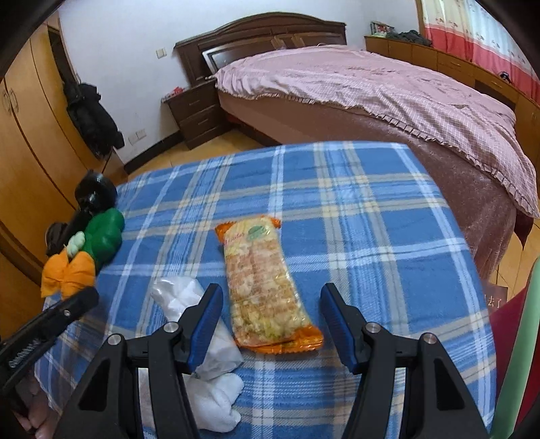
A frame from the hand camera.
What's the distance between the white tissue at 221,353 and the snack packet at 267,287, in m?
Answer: 0.046 metres.
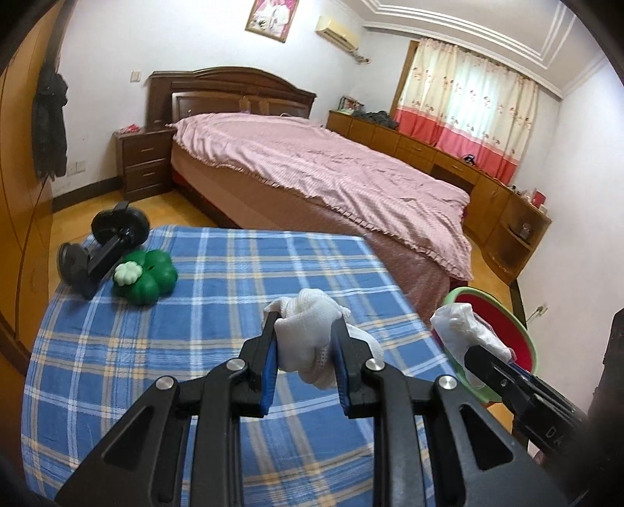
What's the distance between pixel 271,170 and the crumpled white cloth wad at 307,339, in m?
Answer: 1.036 metres.
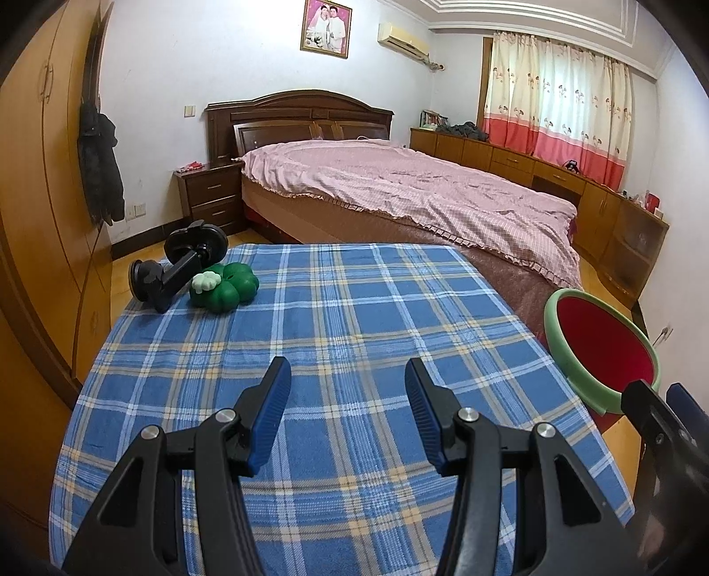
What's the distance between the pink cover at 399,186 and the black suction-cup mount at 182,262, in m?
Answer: 0.985 metres.
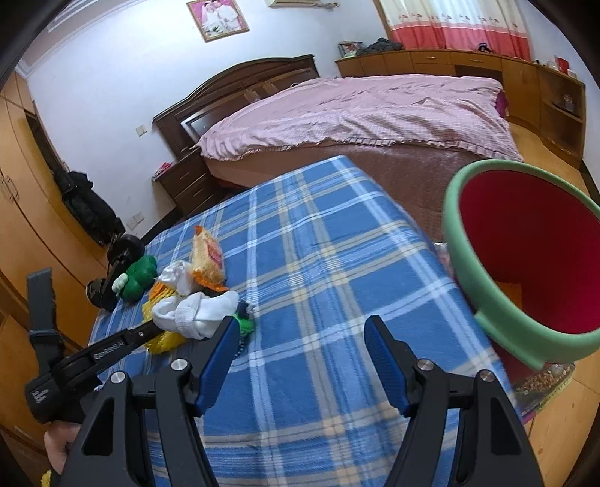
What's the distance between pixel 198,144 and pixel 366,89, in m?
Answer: 1.370 metres.
